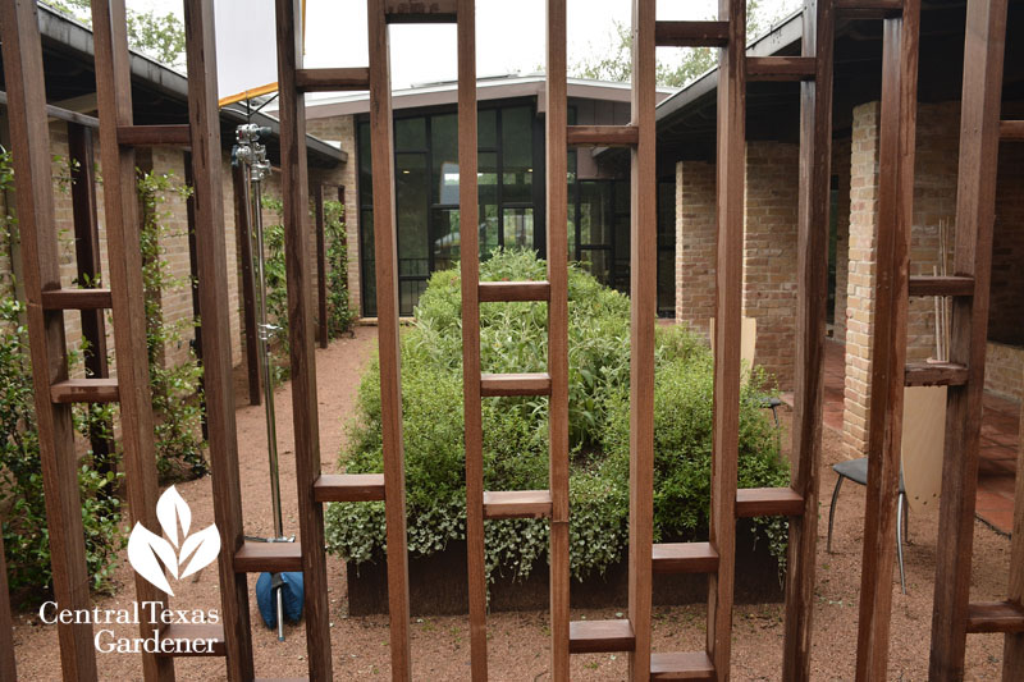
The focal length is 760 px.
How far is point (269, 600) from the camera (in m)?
3.482
